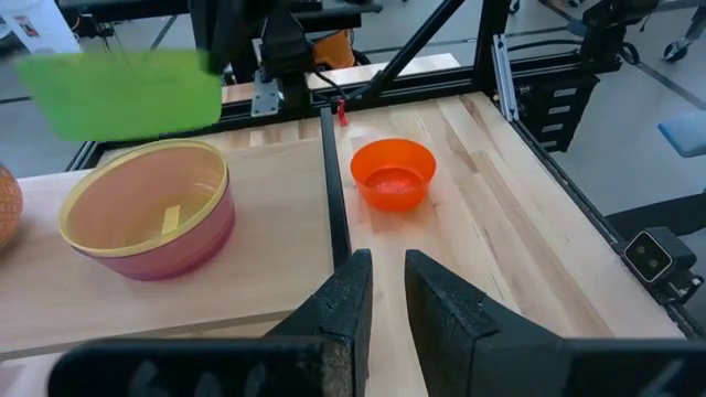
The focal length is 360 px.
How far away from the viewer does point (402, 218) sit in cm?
48.6 cm

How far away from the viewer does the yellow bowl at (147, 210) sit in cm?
30.4 cm

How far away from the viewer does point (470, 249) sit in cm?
44.1 cm

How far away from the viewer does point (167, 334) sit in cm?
24.3 cm

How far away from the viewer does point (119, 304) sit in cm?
25.4 cm

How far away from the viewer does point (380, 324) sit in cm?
38.4 cm

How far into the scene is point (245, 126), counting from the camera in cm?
66.1 cm

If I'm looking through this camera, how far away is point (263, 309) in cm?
24.4 cm

